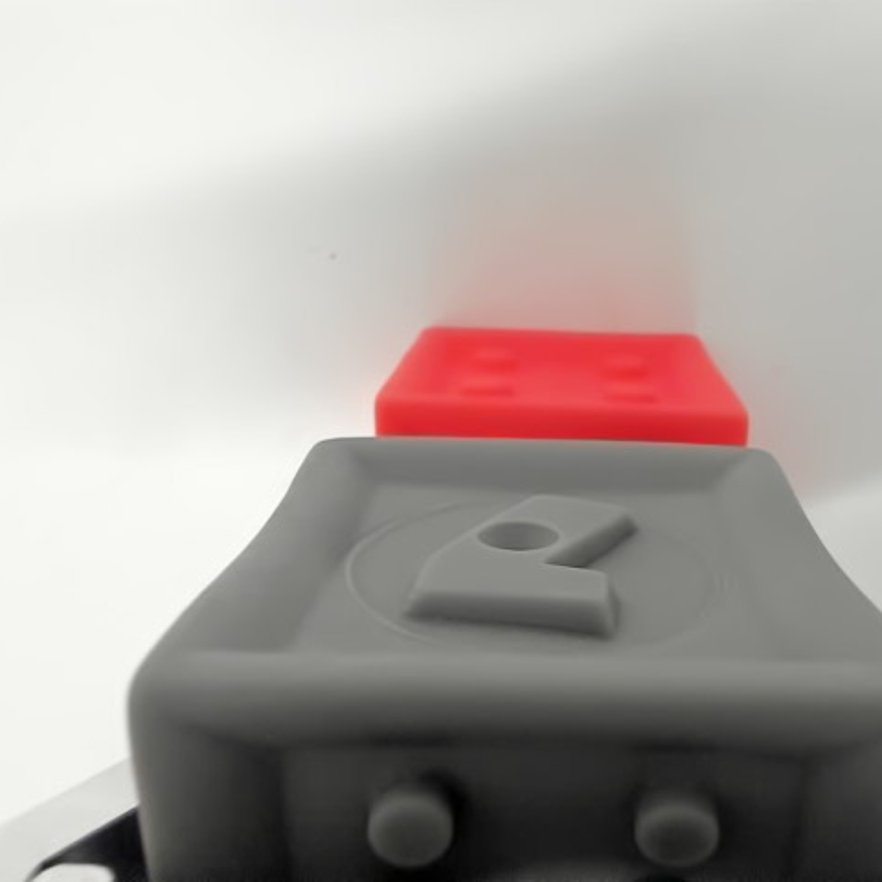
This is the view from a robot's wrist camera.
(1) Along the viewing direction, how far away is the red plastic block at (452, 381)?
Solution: 14.7 cm
